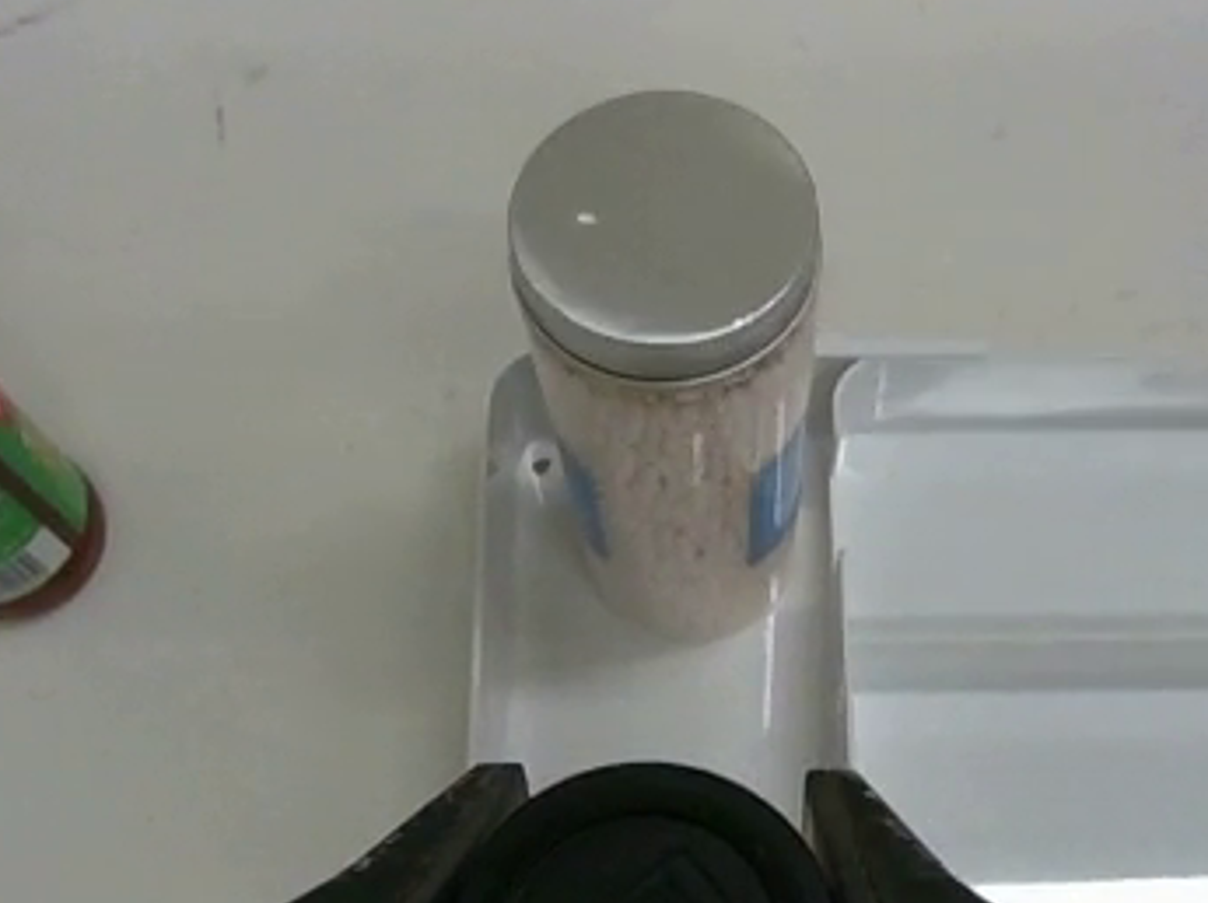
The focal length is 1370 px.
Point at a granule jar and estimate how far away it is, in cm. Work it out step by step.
Pixel: (667, 208)
Endpoints: (537, 365), (810, 365)
Span in the image = 810 - 537 = 273 px
Real span ≈ 5.3 cm
Distance = focal length · real span / span in the image = 1370 · 5.3 / 273 = 26.6 cm
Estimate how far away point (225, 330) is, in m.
0.421
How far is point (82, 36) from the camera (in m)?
0.462
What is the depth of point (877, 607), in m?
0.381
